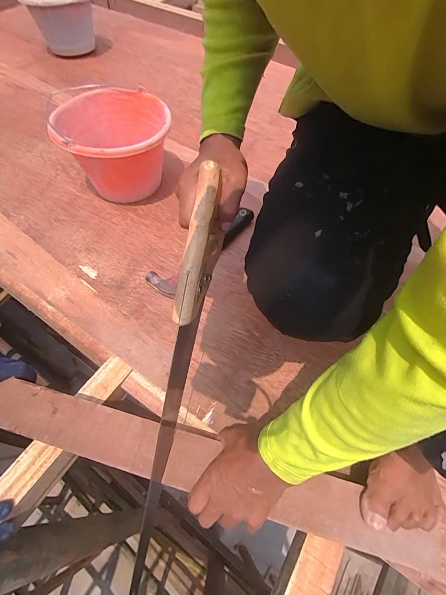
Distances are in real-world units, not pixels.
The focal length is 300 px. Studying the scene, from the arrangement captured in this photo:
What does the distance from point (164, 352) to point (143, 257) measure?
0.23 m

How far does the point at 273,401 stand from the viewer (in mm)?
478

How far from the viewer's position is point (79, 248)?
25.35 inches

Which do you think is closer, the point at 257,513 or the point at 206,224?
the point at 206,224

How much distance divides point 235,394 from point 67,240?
0.49m

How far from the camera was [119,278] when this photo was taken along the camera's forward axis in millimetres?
605

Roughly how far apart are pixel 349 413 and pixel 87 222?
666mm

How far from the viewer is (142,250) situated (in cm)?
64.3

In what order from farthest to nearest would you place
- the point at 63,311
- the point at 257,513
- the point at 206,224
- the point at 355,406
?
the point at 63,311 > the point at 257,513 > the point at 206,224 > the point at 355,406

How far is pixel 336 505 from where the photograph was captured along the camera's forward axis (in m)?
0.36

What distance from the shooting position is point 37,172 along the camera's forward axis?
0.79 meters

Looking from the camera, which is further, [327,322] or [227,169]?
[227,169]

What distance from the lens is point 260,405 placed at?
474 mm

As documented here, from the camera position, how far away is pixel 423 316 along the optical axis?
19.3cm

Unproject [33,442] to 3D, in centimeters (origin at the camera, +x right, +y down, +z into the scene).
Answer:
(-28.7, 22.0, 44.8)

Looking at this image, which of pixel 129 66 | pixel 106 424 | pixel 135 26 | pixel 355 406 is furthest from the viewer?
pixel 135 26

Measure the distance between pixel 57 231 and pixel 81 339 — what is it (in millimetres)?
285

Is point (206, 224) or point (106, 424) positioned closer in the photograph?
point (206, 224)

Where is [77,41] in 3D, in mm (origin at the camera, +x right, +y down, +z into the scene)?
(-563, -989, 1143)

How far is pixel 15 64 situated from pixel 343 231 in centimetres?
151.0

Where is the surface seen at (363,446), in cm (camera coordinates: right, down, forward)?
(11.9, 12.5, 25.0)

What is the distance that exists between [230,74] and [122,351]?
17.18 inches

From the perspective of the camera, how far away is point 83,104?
67.4 cm
